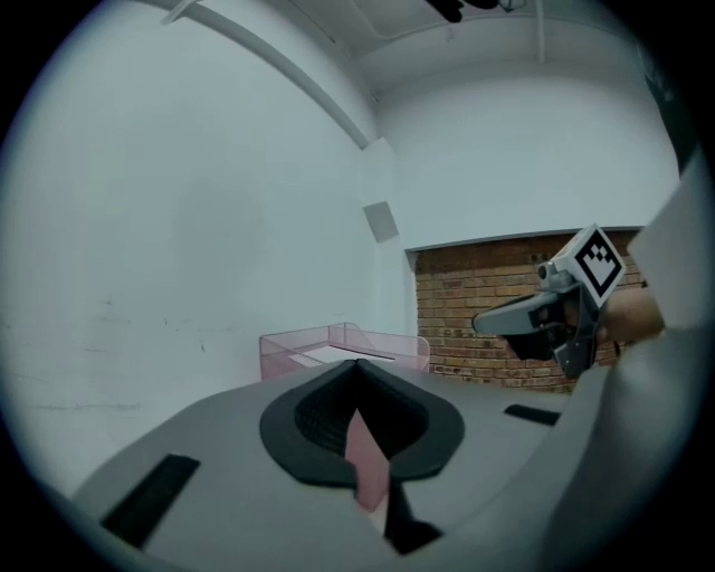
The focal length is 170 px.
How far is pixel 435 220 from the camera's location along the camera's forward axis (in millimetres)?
833

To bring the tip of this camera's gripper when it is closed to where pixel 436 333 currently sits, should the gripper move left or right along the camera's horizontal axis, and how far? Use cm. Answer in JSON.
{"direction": "right", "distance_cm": 46.7}

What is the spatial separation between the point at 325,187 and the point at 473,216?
733mm

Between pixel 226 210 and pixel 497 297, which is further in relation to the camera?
pixel 497 297

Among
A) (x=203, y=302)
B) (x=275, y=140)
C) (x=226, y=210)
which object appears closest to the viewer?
(x=203, y=302)

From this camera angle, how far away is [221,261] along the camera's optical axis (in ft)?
1.042

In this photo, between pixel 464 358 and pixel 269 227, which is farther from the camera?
pixel 464 358

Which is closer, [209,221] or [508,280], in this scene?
[209,221]

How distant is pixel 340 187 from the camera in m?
0.708

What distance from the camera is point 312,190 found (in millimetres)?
563

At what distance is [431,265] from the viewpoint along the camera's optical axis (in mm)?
976

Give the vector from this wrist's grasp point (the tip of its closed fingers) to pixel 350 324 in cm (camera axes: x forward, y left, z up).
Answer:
(59.1, 3.5, -12.0)

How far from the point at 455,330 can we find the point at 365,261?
64.4cm

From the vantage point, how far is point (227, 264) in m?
0.329

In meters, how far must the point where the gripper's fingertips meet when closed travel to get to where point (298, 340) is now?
0.390

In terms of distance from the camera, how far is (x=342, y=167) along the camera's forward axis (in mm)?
729

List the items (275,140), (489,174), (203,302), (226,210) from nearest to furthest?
1. (203,302)
2. (226,210)
3. (275,140)
4. (489,174)

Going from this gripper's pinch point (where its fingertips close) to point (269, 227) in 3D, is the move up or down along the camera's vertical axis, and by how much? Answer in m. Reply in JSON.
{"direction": "up", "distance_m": 0.210}

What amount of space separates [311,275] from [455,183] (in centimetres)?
90.2

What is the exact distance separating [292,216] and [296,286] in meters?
0.221

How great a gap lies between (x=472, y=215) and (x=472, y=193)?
0.125m

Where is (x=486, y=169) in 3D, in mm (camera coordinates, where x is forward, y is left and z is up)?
(678, -711, 628)

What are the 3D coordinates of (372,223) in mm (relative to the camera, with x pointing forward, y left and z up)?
(906, -89, 334)

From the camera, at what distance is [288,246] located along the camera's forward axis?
0.476 m

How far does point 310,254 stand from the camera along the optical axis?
1.791ft

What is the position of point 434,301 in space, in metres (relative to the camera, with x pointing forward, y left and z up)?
(0.954, -0.464, -0.104)

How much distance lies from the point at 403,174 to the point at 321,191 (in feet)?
2.075
